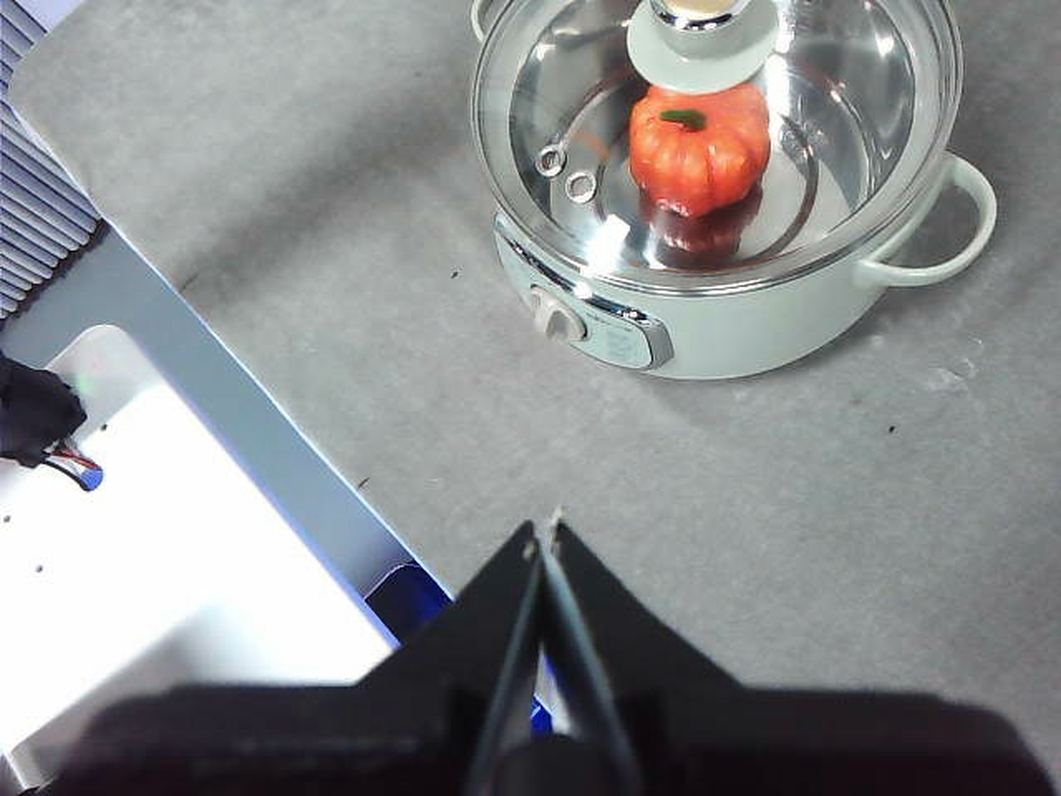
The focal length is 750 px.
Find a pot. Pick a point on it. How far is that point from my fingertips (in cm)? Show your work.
Where the fingertips would meet: pixel (542, 539), depth ~ 13.4 cm
Pot: pixel (746, 317), depth ~ 36.3 cm
Forward = object depth - fingertip depth = 36.3 - 13.4 = 22.9 cm
Right of the fingertips ~ 9.9 cm
Down from the fingertips ~ -6.4 cm
Distance = sqrt(forward**2 + right**2 + down**2) = sqrt(22.9**2 + 9.9**2 + (-6.4)**2) = 25.8 cm
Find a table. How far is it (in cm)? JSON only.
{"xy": [829, 531], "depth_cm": 42.7}
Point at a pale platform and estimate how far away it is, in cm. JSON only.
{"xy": [151, 549], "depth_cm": 50.4}
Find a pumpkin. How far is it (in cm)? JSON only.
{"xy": [700, 148], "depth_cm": 40.0}
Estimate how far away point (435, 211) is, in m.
0.55
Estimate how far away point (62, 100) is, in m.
0.66
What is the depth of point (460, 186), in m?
0.55
